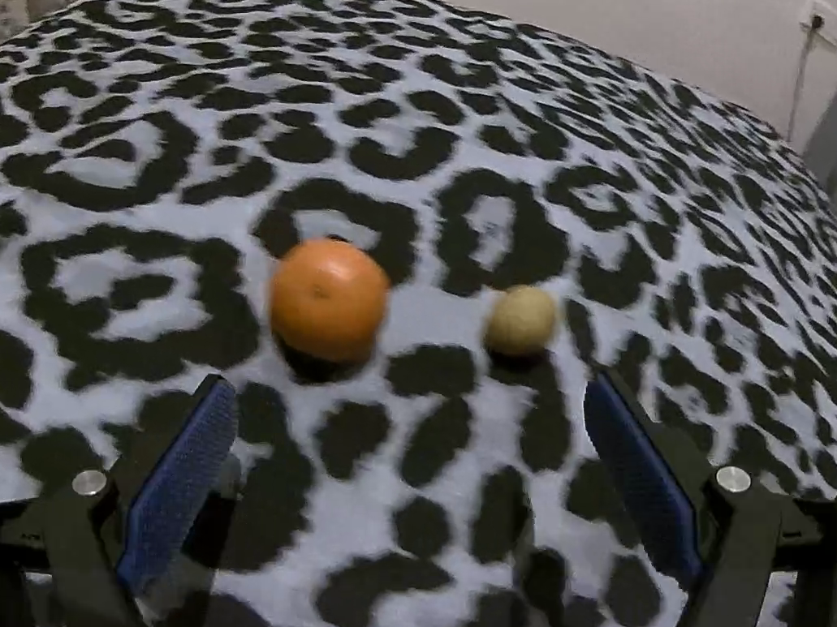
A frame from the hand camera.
To be horizontally centred in the photo, the leopard-print table cover @ (171, 208) would need to move right.
Measured against the small tan round fruit @ (522, 320), the leopard-print table cover @ (171, 208) falls to the left in the image.
The way the leopard-print table cover @ (171, 208) must go, vertically in the frame, to land at the small tan round fruit @ (522, 320) is down.
